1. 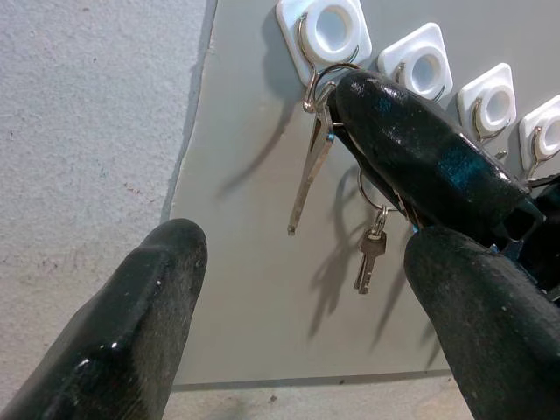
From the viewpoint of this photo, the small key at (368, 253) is 22.1 centimetres away.
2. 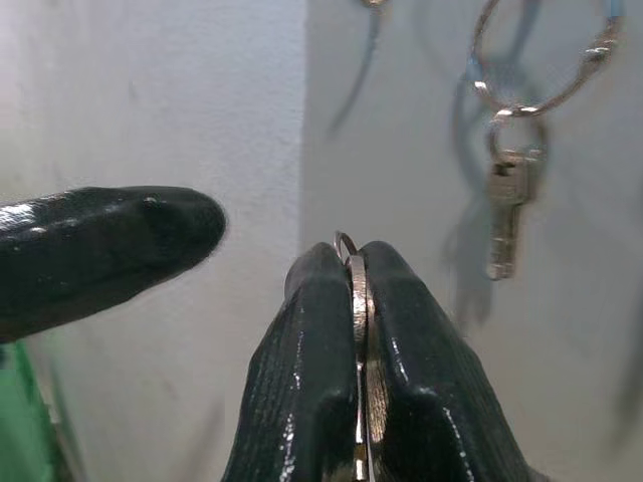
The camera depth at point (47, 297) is 9.0 centimetres.
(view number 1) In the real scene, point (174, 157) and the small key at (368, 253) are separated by 12.9 centimetres, point to point.
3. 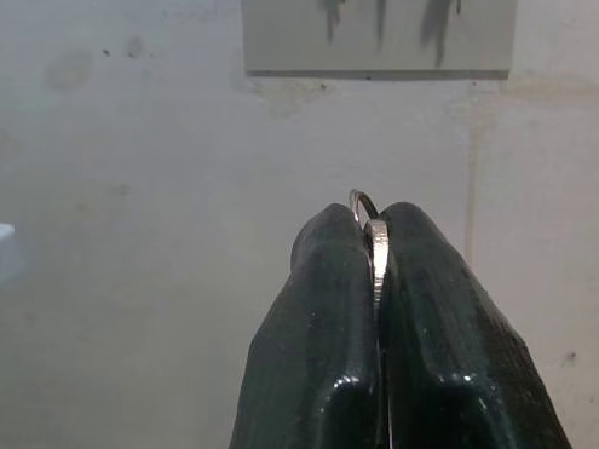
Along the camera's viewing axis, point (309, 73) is 57.9 centimetres out.
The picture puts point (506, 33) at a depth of 50.6 centimetres.
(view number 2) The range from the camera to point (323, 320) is 6.6 centimetres.
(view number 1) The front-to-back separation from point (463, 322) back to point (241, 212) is 11.0 centimetres.
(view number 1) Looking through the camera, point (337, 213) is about 20.6 centimetres away.
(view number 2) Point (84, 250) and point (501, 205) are 11.7 centimetres apart.
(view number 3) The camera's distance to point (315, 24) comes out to 55.3 centimetres.
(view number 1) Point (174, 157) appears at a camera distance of 16.6 centimetres.
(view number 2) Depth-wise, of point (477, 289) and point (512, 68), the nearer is point (512, 68).
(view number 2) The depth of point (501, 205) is 12.9 centimetres.
